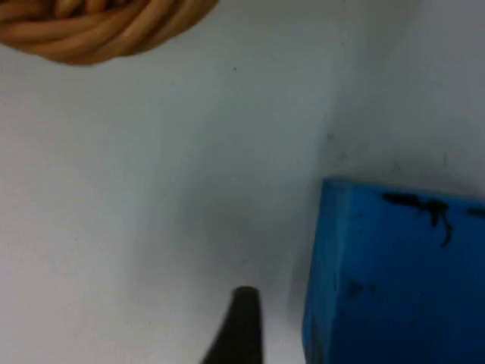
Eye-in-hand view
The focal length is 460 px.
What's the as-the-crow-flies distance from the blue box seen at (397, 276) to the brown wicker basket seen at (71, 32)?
0.072 metres

